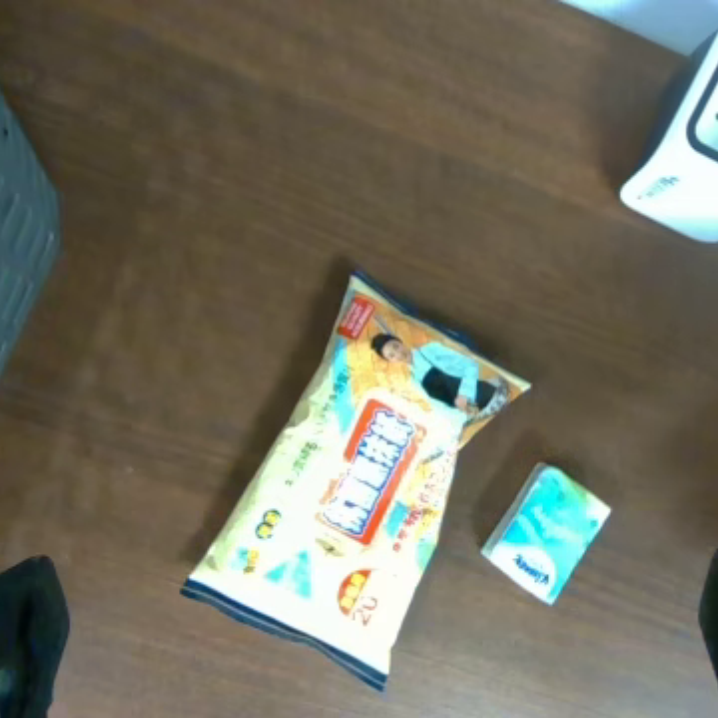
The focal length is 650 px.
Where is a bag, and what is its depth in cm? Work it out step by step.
Position in the image: (310, 569)
Edges: (283, 635), (434, 325)
Apparent span = √((434 - 283)² + (635 - 325)²) = 345 px
Actual span ≈ 21.4 cm
Depth = focal length · actual span / apparent span = 650 · 21.4 / 345 = 40.3 cm
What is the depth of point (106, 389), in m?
0.412
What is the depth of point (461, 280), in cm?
46.0
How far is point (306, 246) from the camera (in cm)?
44.4
